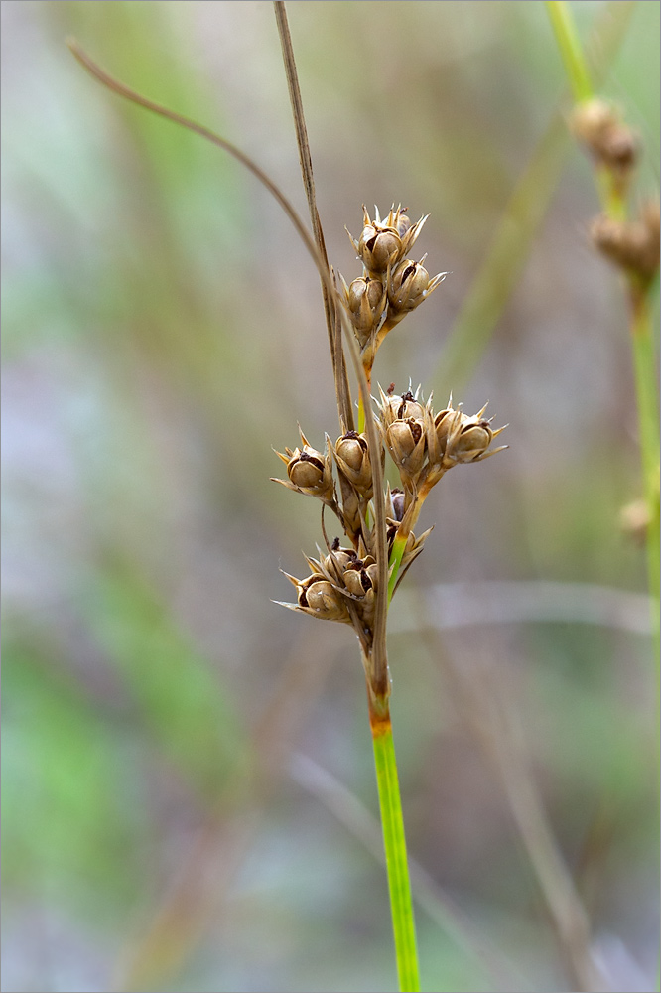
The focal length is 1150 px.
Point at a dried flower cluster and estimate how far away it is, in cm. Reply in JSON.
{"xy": [396, 437], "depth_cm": 8.0}
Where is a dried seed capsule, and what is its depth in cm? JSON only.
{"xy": [385, 240], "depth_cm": 8.0}
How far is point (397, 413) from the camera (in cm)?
8.2
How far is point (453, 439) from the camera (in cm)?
7.9
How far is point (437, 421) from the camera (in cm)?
8.0
